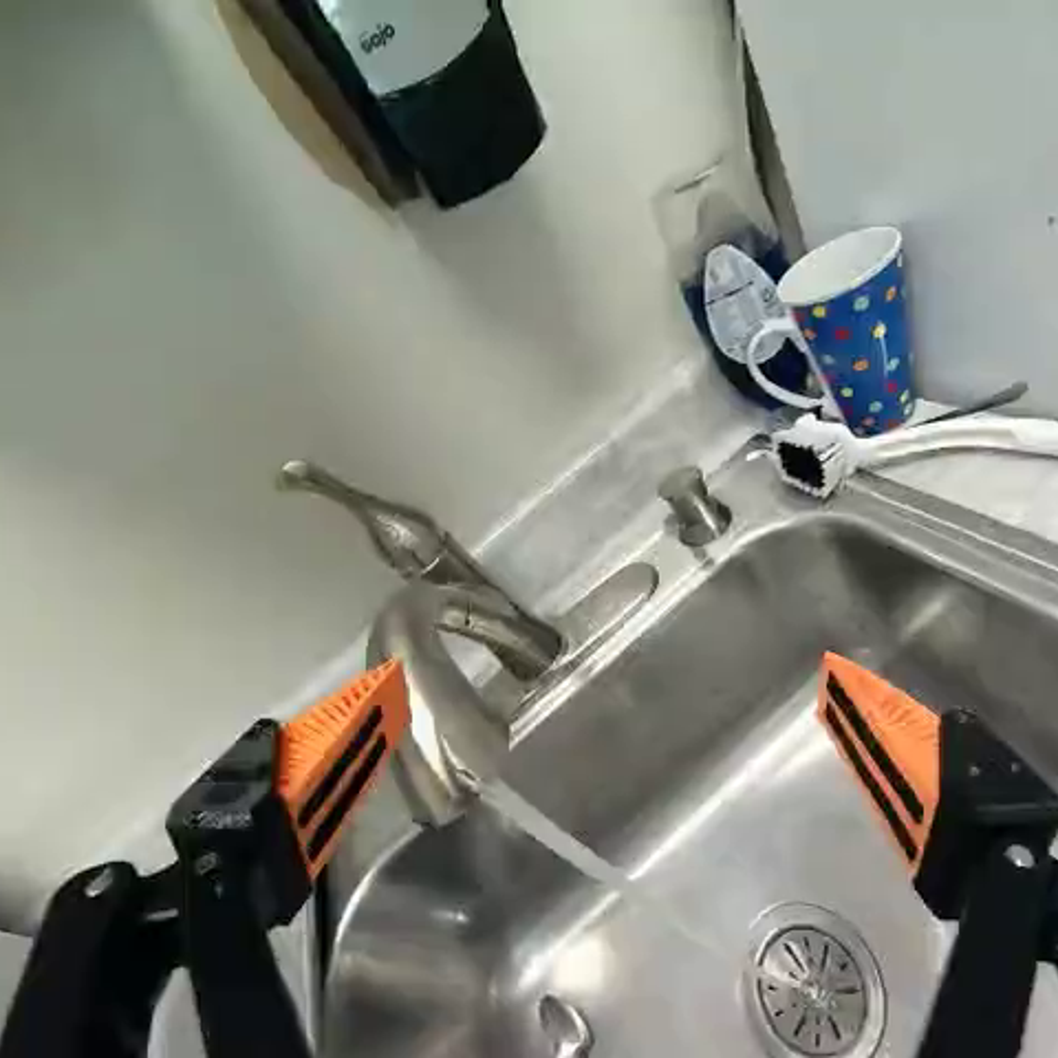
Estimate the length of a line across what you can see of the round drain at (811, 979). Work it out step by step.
Real size ≈ 10.4 cm
Endpoints: (748, 979), (882, 979)
Apparent size = 882 − 748 = 134 px
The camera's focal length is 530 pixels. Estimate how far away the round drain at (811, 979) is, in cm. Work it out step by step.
Distance from the camera = focal length × real size ÷ apparent size = 530 × 10.4 ÷ 134 = 41.1 cm
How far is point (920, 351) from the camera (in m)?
0.43
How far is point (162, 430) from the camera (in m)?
0.38
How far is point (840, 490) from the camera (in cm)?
43.5
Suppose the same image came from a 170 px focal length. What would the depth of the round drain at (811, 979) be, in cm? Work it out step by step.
Distance from the camera = focal length × real size ÷ apparent size = 170 × 10.4 ÷ 134 = 13.2 cm
